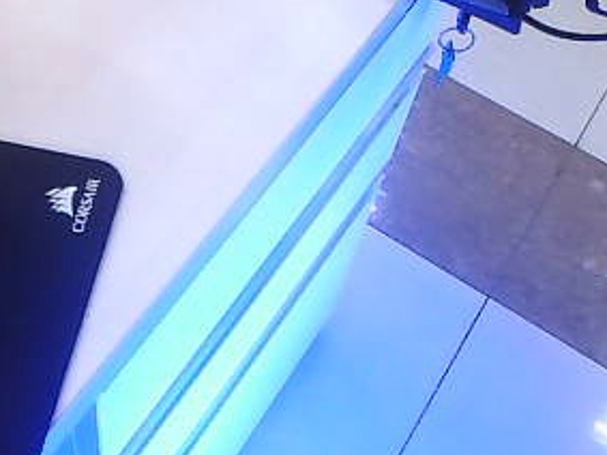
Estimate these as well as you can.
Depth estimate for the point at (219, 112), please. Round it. Roughly 48 cm.
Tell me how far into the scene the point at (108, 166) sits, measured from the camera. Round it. I'd estimate 46 cm.
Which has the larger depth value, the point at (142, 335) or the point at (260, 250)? The point at (260, 250), by depth.
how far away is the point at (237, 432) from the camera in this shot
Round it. 102 cm.
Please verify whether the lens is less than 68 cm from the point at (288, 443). no
